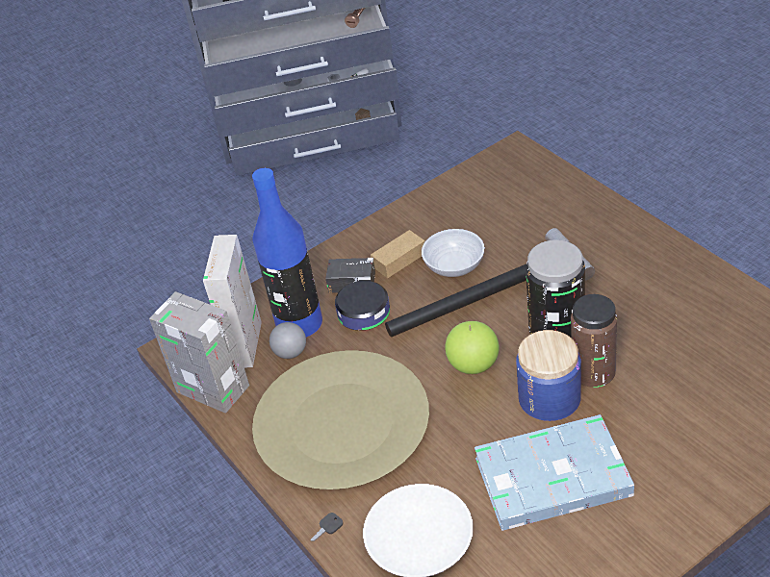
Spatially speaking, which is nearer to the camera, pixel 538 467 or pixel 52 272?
pixel 538 467

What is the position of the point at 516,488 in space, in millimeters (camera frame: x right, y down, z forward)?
(175, 266, 1522)

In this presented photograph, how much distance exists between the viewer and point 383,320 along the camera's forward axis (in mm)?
1802

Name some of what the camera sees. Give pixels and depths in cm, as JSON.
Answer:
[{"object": "jar", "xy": [553, 285], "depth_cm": 163.2}, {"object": "ball", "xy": [287, 340], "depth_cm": 173.8}]

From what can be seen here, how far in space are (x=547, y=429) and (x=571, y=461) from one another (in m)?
0.063

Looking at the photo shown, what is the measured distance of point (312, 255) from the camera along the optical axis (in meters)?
1.945

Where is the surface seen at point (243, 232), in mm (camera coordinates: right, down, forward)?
(-385, -153, 3101)

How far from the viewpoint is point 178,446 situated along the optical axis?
2.585 meters

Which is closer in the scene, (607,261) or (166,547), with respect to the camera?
(607,261)

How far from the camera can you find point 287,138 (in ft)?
10.523

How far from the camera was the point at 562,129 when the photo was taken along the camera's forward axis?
325.8 cm

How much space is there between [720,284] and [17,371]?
177.8 cm

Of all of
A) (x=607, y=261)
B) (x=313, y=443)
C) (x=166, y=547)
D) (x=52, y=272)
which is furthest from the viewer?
(x=52, y=272)

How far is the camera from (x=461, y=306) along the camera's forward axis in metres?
1.798

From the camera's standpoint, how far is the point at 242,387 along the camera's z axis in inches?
68.04

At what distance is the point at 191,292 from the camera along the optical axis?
2.951m

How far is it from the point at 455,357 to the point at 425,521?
260 mm

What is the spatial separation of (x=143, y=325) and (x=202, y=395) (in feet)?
4.001
